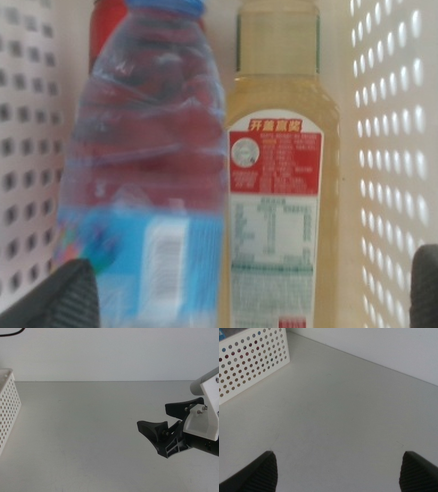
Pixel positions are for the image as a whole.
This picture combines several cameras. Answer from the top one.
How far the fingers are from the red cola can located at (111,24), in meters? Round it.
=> 0.15 m from the fingertips.
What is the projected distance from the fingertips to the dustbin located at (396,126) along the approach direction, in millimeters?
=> Approx. 108 mm.
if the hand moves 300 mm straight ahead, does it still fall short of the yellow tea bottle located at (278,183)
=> no
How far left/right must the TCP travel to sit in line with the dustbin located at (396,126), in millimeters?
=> 61 mm right, roughly.
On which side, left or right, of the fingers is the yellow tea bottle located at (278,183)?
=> Right, as far as I can tell.
